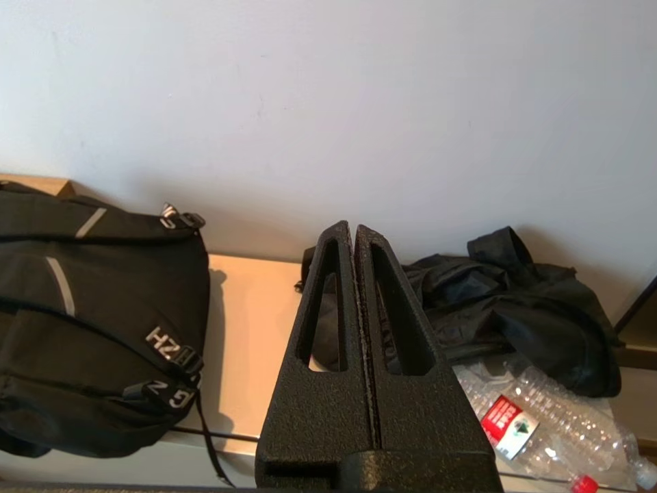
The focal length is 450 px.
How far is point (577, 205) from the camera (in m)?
0.676
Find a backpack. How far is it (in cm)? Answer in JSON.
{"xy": [35, 307], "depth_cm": 48.6}
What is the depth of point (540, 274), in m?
0.703
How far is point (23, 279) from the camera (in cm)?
49.1
